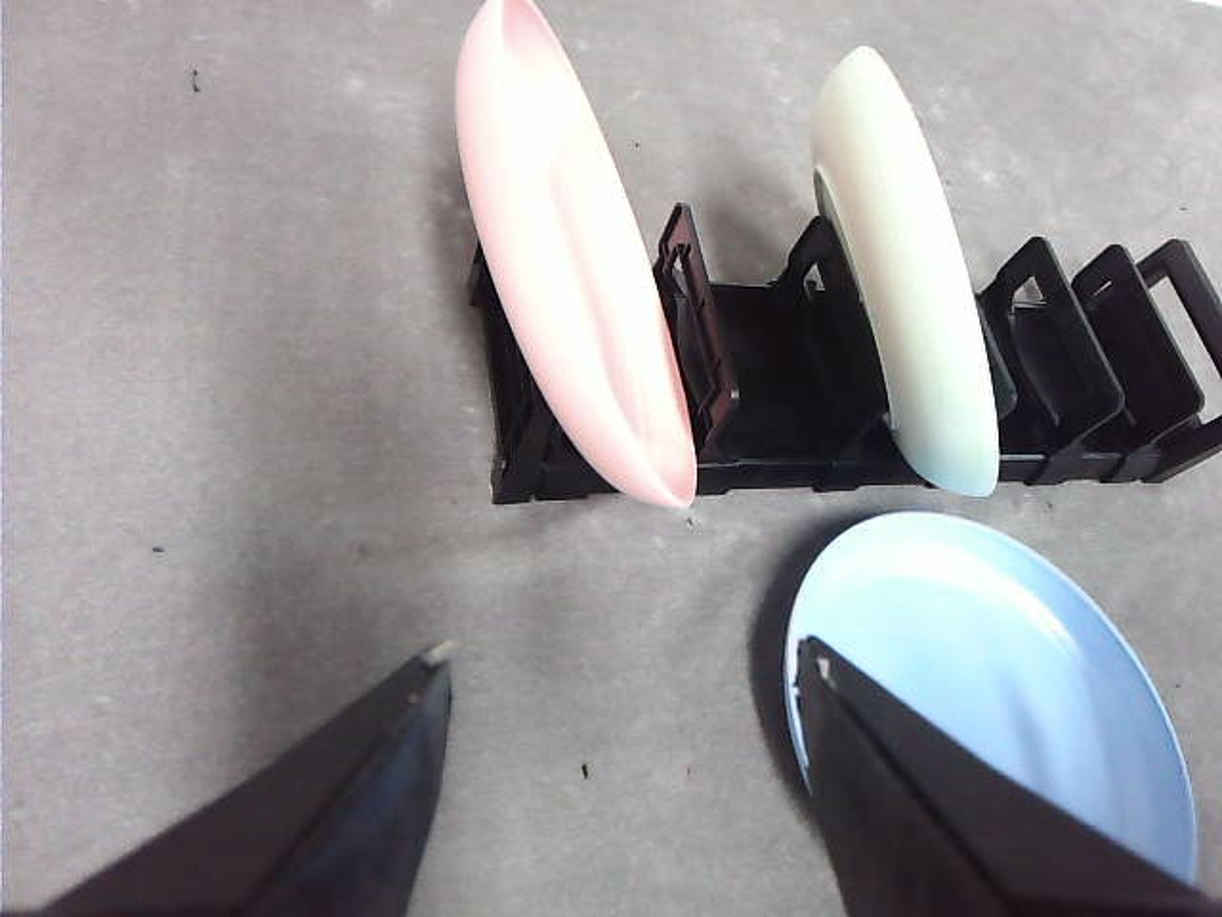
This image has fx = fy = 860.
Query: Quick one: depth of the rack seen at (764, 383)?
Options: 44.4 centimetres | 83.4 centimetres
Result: 44.4 centimetres
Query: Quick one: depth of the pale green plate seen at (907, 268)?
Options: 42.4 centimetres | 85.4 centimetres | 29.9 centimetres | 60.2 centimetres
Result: 29.9 centimetres
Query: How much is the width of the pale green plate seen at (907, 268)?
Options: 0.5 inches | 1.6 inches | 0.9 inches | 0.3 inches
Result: 1.6 inches
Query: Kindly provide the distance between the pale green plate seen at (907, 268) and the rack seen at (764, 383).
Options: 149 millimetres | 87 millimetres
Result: 149 millimetres
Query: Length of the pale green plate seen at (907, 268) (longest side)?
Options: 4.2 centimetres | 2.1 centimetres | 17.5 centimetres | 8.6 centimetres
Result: 17.5 centimetres
